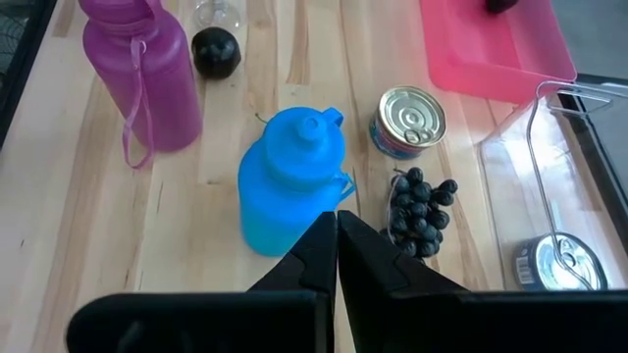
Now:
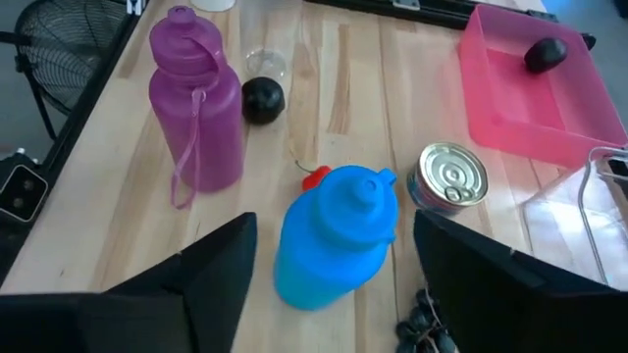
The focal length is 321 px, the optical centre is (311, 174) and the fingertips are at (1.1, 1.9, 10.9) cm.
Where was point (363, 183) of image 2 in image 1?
[305, 121]
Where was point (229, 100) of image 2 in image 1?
[173, 50]
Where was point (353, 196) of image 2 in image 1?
[298, 135]
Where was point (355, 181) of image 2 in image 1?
[299, 121]
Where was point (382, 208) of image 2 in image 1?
[326, 145]
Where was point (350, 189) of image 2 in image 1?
[295, 129]
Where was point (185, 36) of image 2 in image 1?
out of view
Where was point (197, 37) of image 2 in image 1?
out of view
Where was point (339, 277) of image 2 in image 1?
[293, 216]
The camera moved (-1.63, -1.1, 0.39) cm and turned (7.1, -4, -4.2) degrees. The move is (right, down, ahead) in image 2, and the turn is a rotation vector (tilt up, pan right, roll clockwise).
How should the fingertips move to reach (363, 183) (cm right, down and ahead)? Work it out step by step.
Same point in image 1: (305, 121)
Lens distortion: small
With the camera's turn undone = (305, 121) rotated by (-7.1, 4, 4.2) degrees = (330, 162)
Disparity in x = 330 - 363 = -33 px
Pixels from centre = 330 - 311 = 19 px
Depth = (focal length * move right - pixels from centre * move ahead) / disparity = (321 * (-1.63) - 19 * 0.39) / (-33) = (-523.23 - 7.41) / (-33) = -530.64 / (-33) = 16.1 cm
Right of the camera = (x - centre x) * depth / focal length = (363 - 311) * 16.1 / 321 = 2.6 cm
Down from the camera = (y - centre y) * depth / focal length = (183 - 174) * 16.1 / 321 = 0.5 cm
From the fingertips = (right, down, depth) - fingertips = (2.6, 0.5, 16.1) - (1.1, 1.9, 10.9) = (1.5, -1.4, 5.2) cm
Would the fingertips close on that exact spot? no
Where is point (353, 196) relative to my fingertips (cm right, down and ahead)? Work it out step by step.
Same point in image 1: (298, 135)
Lens distortion: small
With the camera's turn undone = (298, 135) rotated by (-7.1, 4, 4.2) degrees = (322, 175)
Disparity in x = 322 - 353 = -31 px
Pixels from centre = 322 - 311 = 11 px
Depth = (focal length * move right - pixels from centre * move ahead) / disparity = (321 * (-1.63) - 11 * 0.39) / (-31) = (-523.23 - 4.29) / (-31) = -527.52 / (-31) = 17.0 cm
Right of the camera = (x - centre x) * depth / focal length = (353 - 311) * 17.0 / 321 = 2.2 cm
Down from the camera = (y - centre y) * depth / focal length = (196 - 174) * 17.0 / 321 = 1.2 cm
From the fingertips = (right, down, depth) - fingertips = (2.2, 1.2, 17.0) - (1.1, 1.9, 10.9) = (1.1, -0.7, 6.1) cm
Would the fingertips close on that exact spot? no
